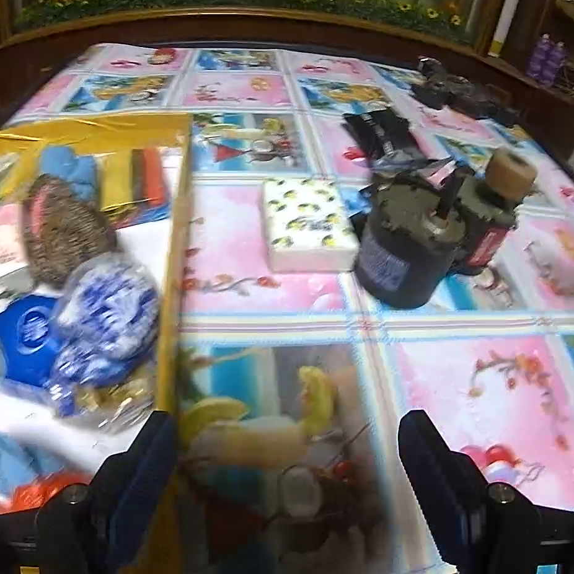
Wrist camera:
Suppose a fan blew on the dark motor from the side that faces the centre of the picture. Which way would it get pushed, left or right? Right.
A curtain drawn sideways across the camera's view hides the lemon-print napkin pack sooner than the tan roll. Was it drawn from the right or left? Left.
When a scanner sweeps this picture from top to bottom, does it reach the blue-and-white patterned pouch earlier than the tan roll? No.
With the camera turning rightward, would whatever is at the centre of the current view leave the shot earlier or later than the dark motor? Earlier.
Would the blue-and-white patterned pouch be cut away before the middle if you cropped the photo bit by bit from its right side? No.
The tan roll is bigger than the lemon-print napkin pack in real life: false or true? False.
